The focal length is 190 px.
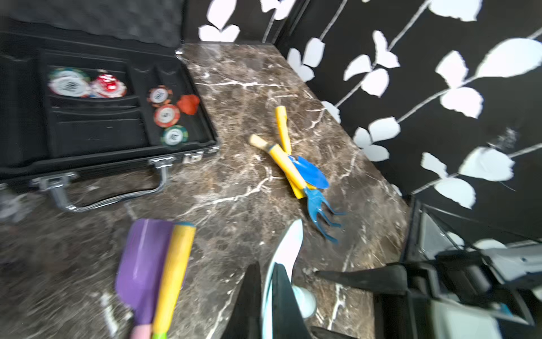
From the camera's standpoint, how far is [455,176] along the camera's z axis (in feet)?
1.893

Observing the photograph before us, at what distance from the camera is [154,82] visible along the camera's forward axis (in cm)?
34.4

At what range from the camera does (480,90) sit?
485mm

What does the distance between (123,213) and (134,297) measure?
9.3 centimetres

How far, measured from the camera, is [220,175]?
0.337 metres

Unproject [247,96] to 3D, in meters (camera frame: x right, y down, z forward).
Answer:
(-0.047, -0.162, 0.486)

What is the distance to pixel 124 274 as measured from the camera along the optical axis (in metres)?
0.206

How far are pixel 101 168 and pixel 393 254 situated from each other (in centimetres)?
59.5

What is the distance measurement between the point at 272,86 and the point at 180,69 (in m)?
0.274

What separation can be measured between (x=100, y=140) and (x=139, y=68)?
15.4cm

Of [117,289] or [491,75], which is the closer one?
[117,289]

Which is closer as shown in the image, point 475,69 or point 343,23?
point 475,69

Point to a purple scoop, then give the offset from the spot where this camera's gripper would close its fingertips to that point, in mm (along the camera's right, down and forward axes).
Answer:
(143, 258), offset (-142, 52, 125)

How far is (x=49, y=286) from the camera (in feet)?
0.605

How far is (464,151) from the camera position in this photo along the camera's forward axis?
1.784ft

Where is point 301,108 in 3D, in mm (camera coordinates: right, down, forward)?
(111, -162, 591)

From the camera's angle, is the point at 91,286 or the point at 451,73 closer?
the point at 91,286

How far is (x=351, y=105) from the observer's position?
0.695 metres
